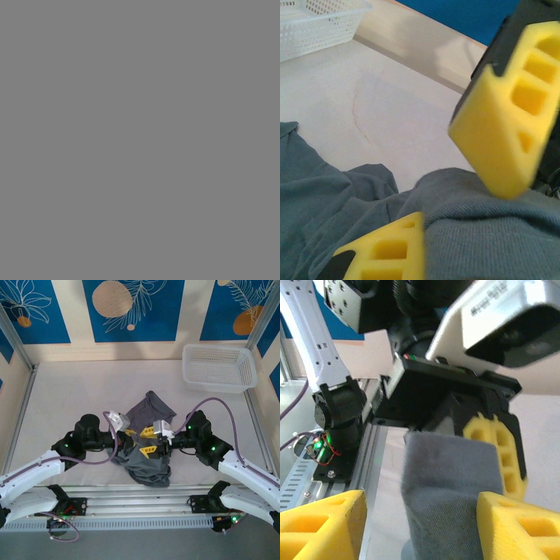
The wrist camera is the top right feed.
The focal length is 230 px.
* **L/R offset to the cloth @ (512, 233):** 2 cm to the right
